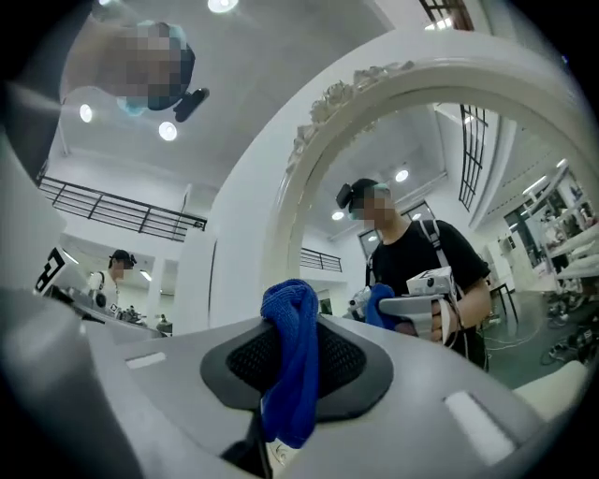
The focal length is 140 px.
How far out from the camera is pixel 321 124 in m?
0.223

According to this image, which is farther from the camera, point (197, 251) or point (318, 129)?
point (197, 251)

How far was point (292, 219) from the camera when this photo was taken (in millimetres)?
273

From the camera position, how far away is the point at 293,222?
0.276m

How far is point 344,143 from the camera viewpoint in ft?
0.813

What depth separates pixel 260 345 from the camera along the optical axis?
0.067 meters

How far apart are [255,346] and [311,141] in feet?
1.017

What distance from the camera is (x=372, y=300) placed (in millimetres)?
211

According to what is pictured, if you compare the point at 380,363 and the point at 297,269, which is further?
the point at 297,269

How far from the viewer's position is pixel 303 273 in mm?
5404

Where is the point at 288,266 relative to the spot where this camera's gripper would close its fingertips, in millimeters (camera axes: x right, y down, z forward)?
(-13, -7, 159)

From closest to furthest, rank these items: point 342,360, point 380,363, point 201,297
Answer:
point 380,363 < point 342,360 < point 201,297

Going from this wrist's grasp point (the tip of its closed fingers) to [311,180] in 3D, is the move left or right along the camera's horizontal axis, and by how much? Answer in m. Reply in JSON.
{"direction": "right", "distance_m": 0.031}

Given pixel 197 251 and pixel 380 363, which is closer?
pixel 380 363

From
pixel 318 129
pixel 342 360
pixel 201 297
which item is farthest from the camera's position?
pixel 201 297

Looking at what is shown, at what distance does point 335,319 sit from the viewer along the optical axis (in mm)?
90

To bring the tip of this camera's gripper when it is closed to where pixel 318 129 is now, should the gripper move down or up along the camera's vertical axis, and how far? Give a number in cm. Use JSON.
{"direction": "up", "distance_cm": 26.9}

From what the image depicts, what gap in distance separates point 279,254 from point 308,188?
14.6cm

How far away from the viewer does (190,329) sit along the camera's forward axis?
2.426 feet

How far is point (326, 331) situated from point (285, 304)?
0.101 feet

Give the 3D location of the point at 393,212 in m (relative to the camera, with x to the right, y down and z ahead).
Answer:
(0.383, -0.119, 0.508)

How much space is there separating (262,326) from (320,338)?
4.0 cm

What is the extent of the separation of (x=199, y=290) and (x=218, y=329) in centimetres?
112.1

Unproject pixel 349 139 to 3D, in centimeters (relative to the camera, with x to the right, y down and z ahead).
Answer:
(10.2, -20.8, 24.2)

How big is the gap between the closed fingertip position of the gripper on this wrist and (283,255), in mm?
158

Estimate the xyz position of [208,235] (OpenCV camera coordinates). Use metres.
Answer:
(-0.792, -0.060, 1.108)
